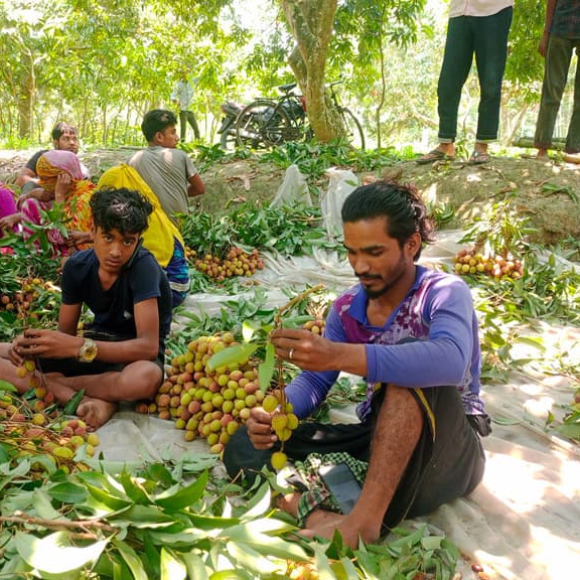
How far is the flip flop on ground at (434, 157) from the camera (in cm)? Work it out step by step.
Endpoints: (416, 162), (452, 156)
Actual span ≈ 35.4 cm
Apparent span = √((452 − 416)² + (162 − 156)²) = 36 px
Focal length ≈ 600 px
Depth = focal length × actual span / apparent span = 600 × 35.4 / 36 = 590.0 cm
